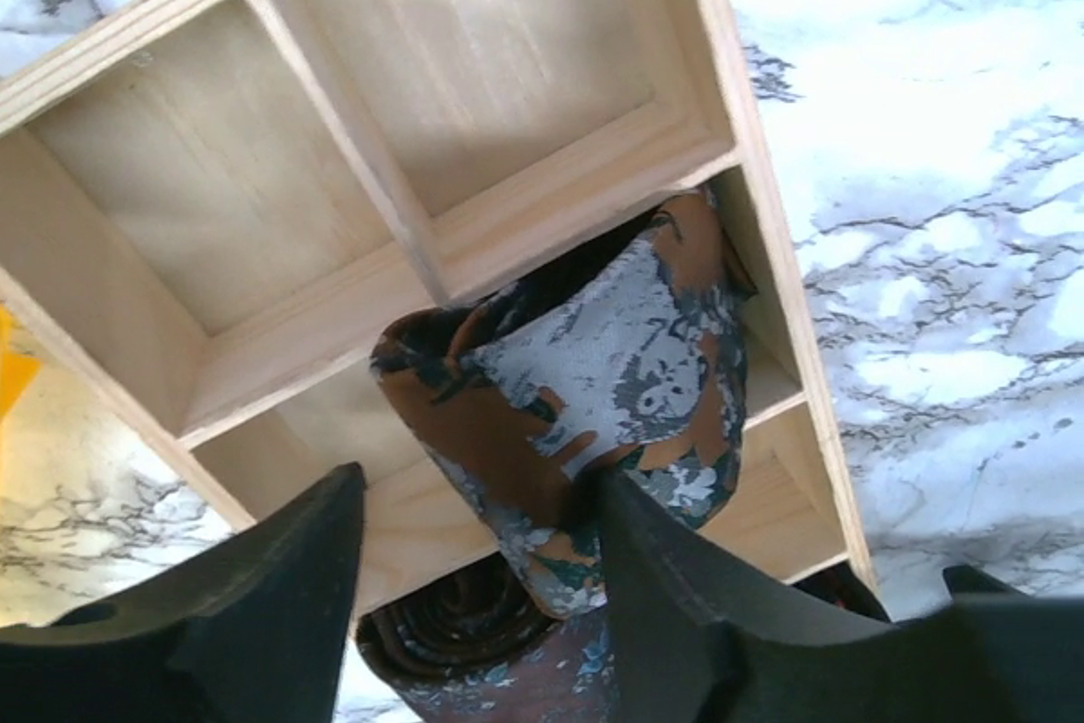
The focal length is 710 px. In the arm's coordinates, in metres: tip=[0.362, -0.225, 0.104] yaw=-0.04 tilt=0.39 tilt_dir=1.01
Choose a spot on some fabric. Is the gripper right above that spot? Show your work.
Fabric: at (535, 384)
Going straight down, the gripper lands at: (479, 481)
Error right in the picture: about 0.010 m
Error up in the picture: about 0.024 m
Picture right, in the arm's axes = (cos(yaw), sin(yaw)) = (cos(-0.04), sin(-0.04)) = (0.999, -0.040)
Picture up, in the arm's axes = (-sin(yaw), cos(yaw)) = (0.040, 0.999)
Move = error right * picture right + error up * picture up = 0.010 * (0.999, -0.040) + 0.024 * (0.040, 0.999) = (0.011, 0.024) m
New position = tip + move = (0.362, -0.225) + (0.011, 0.024) = (0.373, -0.201) m
Distance to move = sqrt(0.011^2 + 0.024^2) = 0.026 m
Lined up (within 0.02 m)? 0.026 >= 0.02, so no
